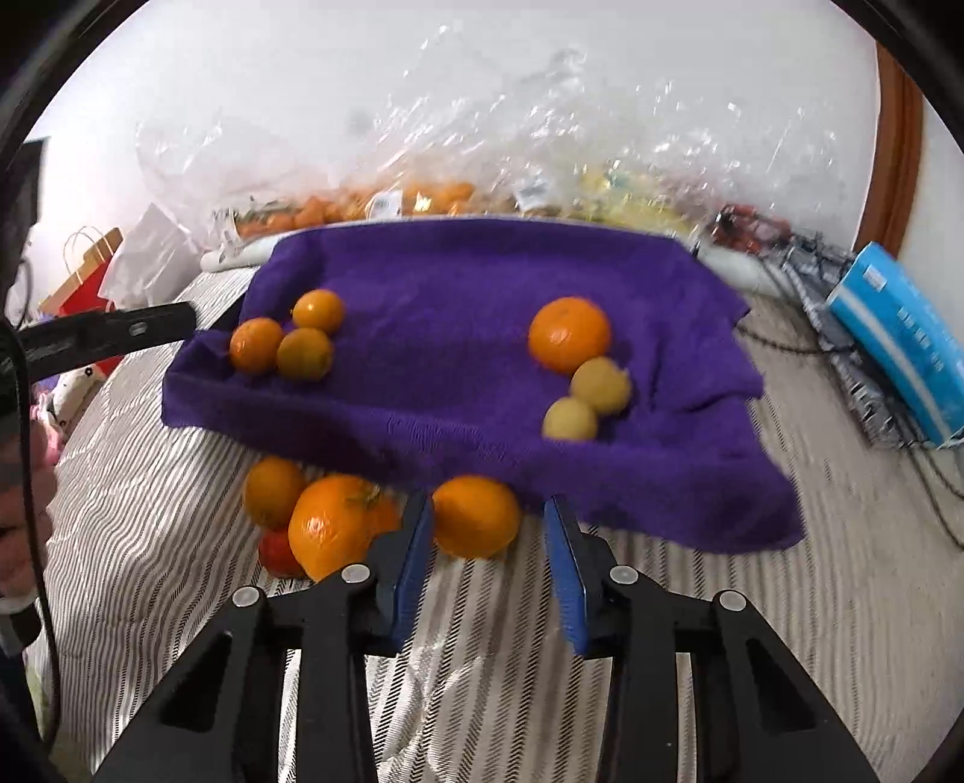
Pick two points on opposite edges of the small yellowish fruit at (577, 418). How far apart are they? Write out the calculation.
Physical size ~ 2.2 cm
Opposite edges: (544, 418), (596, 418)
Size in pixels = 596 - 544 = 52 px
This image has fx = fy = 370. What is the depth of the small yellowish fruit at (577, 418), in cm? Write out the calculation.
Distance from the camera = focal length * physical size / size in pixels = 370 * 2.2 / 52 = 15.7 cm
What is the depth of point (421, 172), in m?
0.338
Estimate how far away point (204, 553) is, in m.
0.140
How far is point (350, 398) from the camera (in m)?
0.196
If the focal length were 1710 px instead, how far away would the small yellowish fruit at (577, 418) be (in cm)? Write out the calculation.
Distance from the camera = focal length * physical size / size in pixels = 1710 * 2.2 / 52 = 72.3 cm
